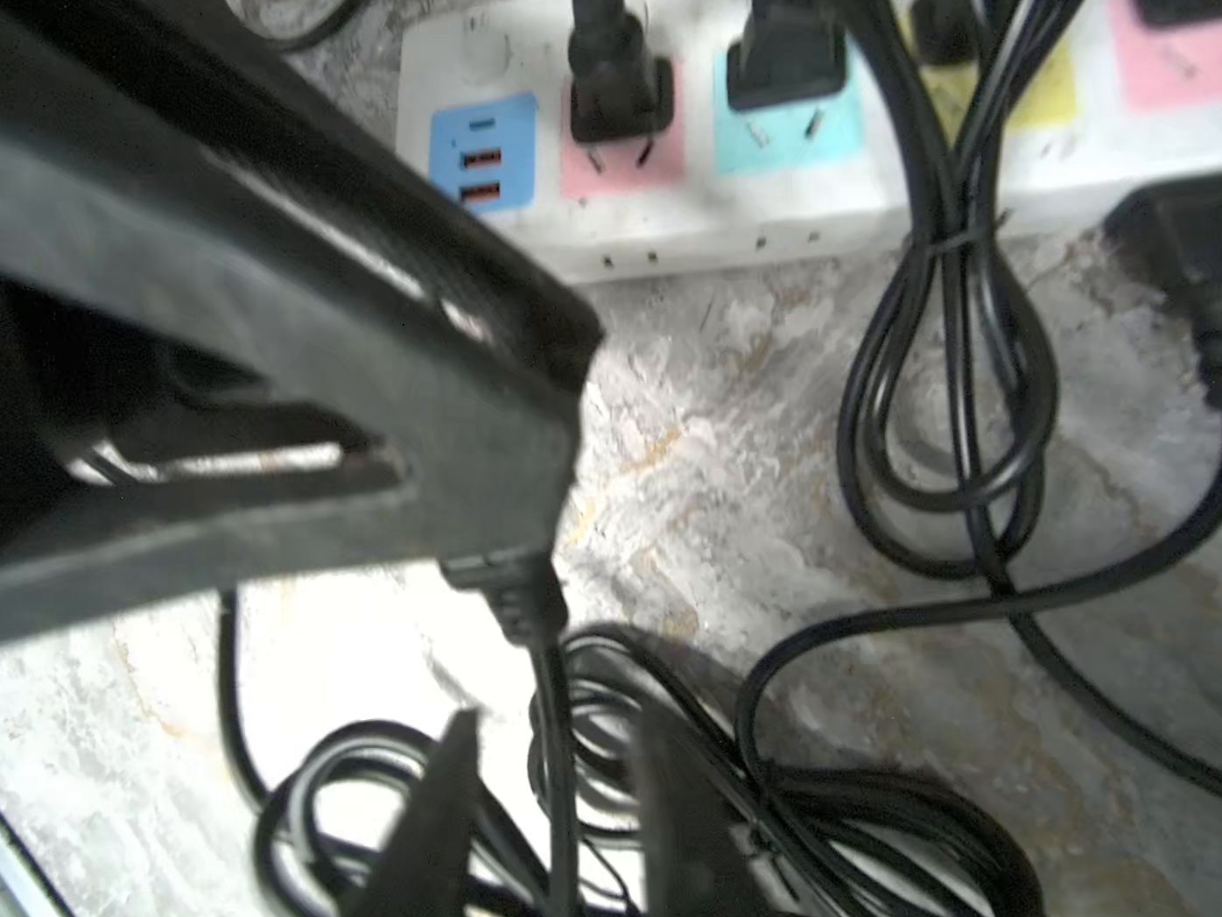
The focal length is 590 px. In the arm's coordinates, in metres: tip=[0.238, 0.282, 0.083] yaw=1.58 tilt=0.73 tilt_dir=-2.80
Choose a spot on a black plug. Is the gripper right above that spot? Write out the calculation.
Black plug: at (1204, 227)
Going straight down, the gripper lands at: (654, 666)
Gap right in the image ≈ 0.121 m
Gap up in the image ≈ 0.092 m
Image right, in the arm's axes = (cos(yaw), sin(yaw)) = (cos(1.58), sin(1.58)) = (-0.009, 1.000)
Image up, in the arm's axes = (-sin(yaw), cos(yaw)) = (-1.000, -0.009)
Move = gap right × image right + gap up × image up = 0.121 × (-0.009, 1.000) + 0.092 × (-1.000, -0.009) = (-0.093, 0.120) m
New position = tip + move = (0.238, 0.282) + (-0.093, 0.120) = (0.145, 0.402) m
Length of the move = √((-0.093)² + 0.120²) = 0.152 m
Lined up (within 0.02 m)? 0.152 ≥ 0.02, so no
